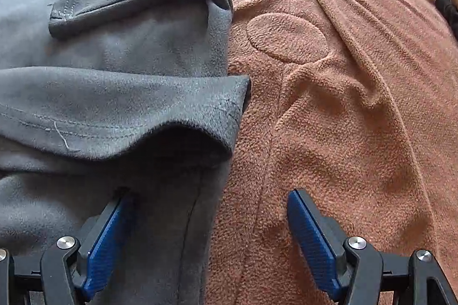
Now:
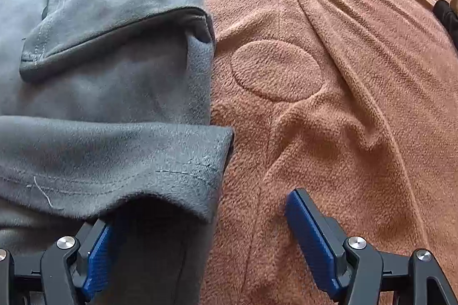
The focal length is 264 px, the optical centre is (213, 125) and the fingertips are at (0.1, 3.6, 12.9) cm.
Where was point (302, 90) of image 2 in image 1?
[310, 55]
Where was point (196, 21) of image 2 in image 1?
out of view
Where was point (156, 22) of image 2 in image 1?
out of view
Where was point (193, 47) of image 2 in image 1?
[214, 11]
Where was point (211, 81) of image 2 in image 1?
[228, 42]
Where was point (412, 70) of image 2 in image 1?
[412, 50]
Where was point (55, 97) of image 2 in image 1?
[82, 51]
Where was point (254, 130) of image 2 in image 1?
[267, 84]
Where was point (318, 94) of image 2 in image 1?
[325, 60]
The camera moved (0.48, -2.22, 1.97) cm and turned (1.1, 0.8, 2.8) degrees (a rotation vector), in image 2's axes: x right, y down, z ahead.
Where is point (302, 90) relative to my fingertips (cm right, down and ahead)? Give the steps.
Same point in image 1: (310, 55)
Lens distortion: too large to triangulate
Depth by eye ≈ 14.6 cm
Right of the camera ≈ 5.2 cm
Down from the camera ≈ -2.0 cm
Offset = (right, down, depth) − fingertips = (5.2, -2.0, 14.6) − (0.1, 3.6, 12.9) = (5.1, -5.6, 1.7) cm
Between the fingers? no
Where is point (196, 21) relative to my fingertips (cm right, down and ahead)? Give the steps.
Same point in image 1: out of view, so can't triangulate
Depth by eye ≈ 16.0 cm
Right of the camera ≈ -1.1 cm
Down from the camera ≈ -6.7 cm
Offset = (right, down, depth) − fingertips = (-1.1, -6.7, 16.0) − (0.1, 3.6, 12.9) = (-1.2, -10.3, 3.1) cm
Between the fingers? no
